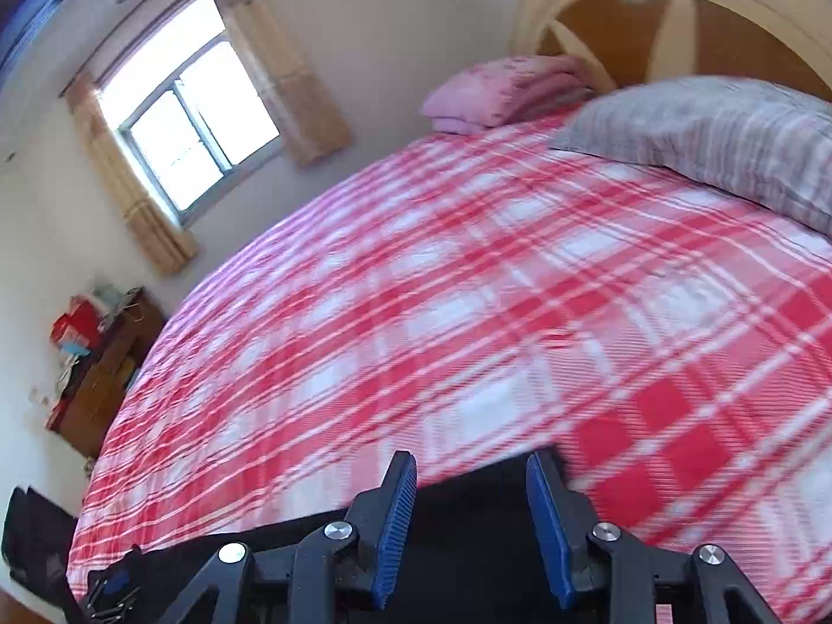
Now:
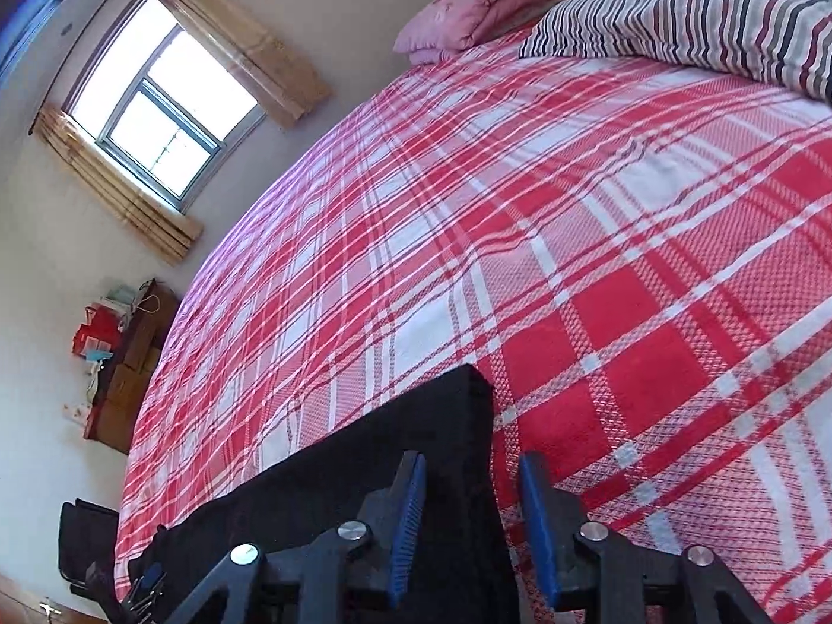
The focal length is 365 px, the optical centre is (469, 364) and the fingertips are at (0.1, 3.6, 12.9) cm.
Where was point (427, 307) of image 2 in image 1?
[492, 386]
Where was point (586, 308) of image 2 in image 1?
[640, 405]
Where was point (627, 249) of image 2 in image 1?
[669, 361]
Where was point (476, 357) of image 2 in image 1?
[548, 435]
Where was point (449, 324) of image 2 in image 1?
[516, 405]
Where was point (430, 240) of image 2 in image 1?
[478, 322]
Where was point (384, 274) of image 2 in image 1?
[429, 344]
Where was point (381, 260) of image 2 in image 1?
[423, 331]
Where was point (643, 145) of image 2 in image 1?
[677, 270]
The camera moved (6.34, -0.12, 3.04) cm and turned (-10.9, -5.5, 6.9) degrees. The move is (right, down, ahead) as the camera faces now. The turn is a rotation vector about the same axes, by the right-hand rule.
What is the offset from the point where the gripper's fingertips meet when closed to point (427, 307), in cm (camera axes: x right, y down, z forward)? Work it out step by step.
Same point in image 1: (492, 386)
Lens distortion: small
Corrected for the turn = (492, 386) rotated by (10.9, 5.5, -6.9) degrees = (526, 311)
Parallax in x = 526 - 427 = 99 px
Pixels from centre = 526 - 469 = 57 px
Depth = (focal length * move right - pixels from centre * move ahead) / parallax = (365 * 6.34 - 57 * 3.04) / 99 = (2314.1 - 173.28) / 99 = 2140.82 / 99 = 21.6 cm
Right of the camera = (x - centre x) * depth / focal length = (427 - 469) * 21.6 / 365 = -2.5 cm
Down from the camera = (y - centre y) * depth / focal length = (307 - 364) * 21.6 / 365 = -3.4 cm
From the fingertips = (right, down, depth) - fingertips = (-2.5, -3.4, 21.6) - (0.1, 3.6, 12.9) = (-2.6, -7.0, 8.7) cm
Between the fingers? no
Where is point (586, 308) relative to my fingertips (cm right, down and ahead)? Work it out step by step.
Same point in image 1: (640, 405)
Lens distortion: too large to triangulate
Depth by eye ≈ 14.6 cm
Right of the camera ≈ 4.9 cm
Down from the camera ≈ -2.3 cm
From the fingertips = (right, down, depth) - fingertips = (4.9, -2.3, 14.6) - (0.1, 3.6, 12.9) = (4.8, -5.9, 1.7) cm
Between the fingers? no
